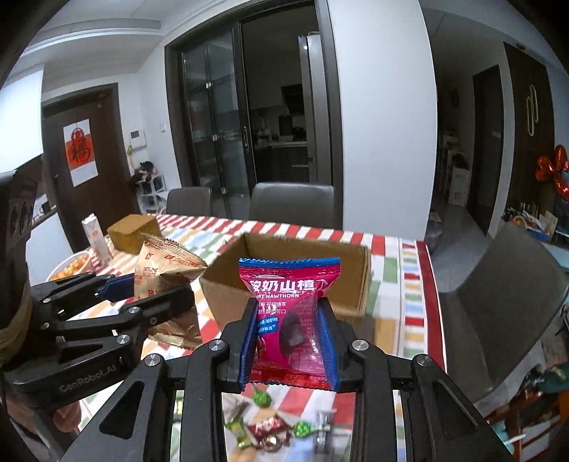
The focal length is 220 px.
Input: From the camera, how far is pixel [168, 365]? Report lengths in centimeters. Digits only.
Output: 6.5
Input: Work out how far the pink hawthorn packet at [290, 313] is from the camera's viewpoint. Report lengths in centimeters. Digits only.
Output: 10.0
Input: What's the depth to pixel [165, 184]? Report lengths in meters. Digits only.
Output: 2.045
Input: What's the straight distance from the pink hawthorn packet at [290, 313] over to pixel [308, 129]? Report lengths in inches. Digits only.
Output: 65.5
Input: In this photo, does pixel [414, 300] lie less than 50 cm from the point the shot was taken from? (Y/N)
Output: Y
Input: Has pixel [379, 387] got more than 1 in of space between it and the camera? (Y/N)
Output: Y
